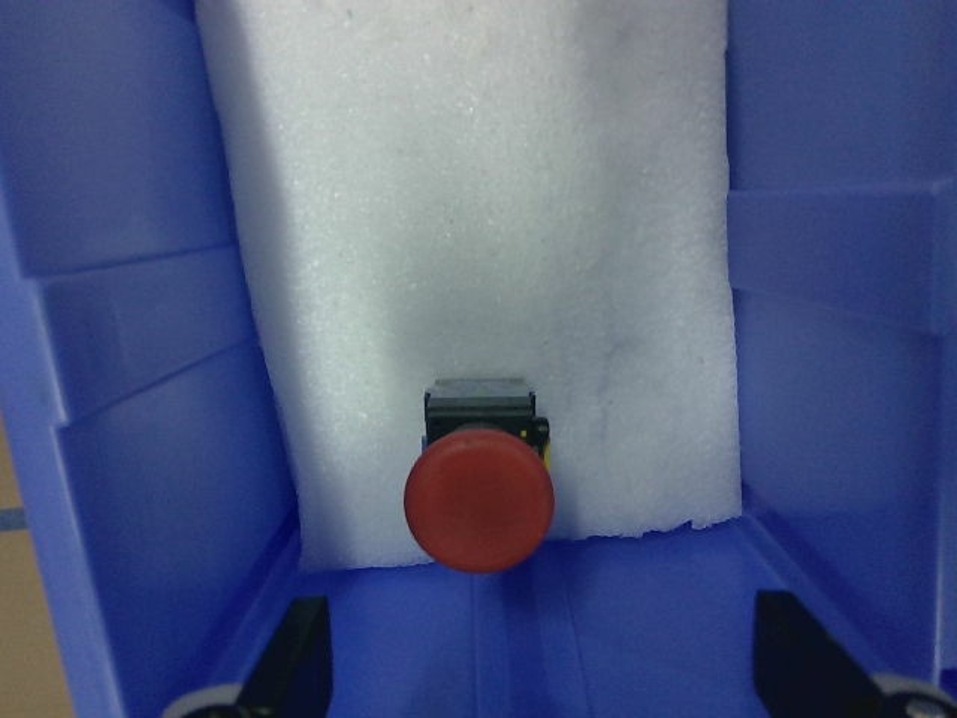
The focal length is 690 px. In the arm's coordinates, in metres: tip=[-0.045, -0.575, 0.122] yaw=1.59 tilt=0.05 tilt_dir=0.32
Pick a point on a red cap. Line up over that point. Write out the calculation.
Red cap: pixel (480, 500)
Spot straight below the gripper: (514, 477)
Error right in the picture ~ -0.013 m
Error up in the picture ~ 0.020 m, ignoring height (the point only appears below the landing spot because of the viewpoint)
Picture right, in the arm's axes = (cos(yaw), sin(yaw)) = (cos(1.59), sin(1.59)) = (-0.019, 1.000)
Picture up, in the arm's axes = (-sin(yaw), cos(yaw)) = (-1.000, -0.019)
Move = error right * picture right + error up * picture up = -0.013 * (-0.019, 1.000) + 0.020 * (-1.000, -0.019) = (-0.020, -0.013) m
New position = tip + move = (-0.045, -0.575) + (-0.020, -0.013) = (-0.065, -0.588) m
Distance to move = sqrt((-0.020)**2 + (-0.013)**2) = 0.024 m
Lined up already (within 0.02 m)? 0.024 >= 0.02, so no
